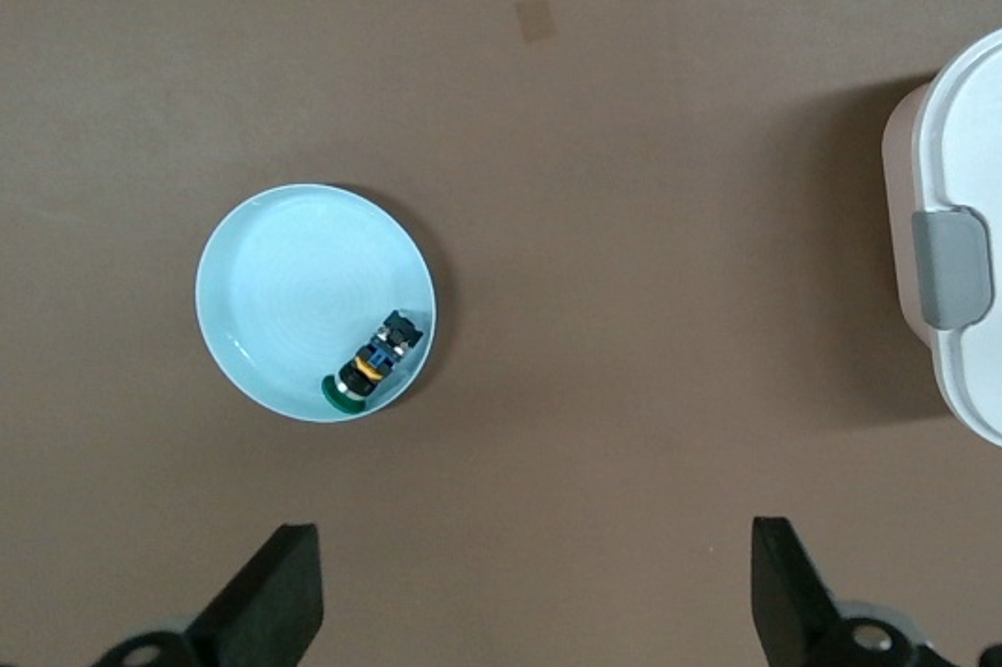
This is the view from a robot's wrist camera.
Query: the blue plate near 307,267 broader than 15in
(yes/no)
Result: No.
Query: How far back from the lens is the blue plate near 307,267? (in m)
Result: 0.565
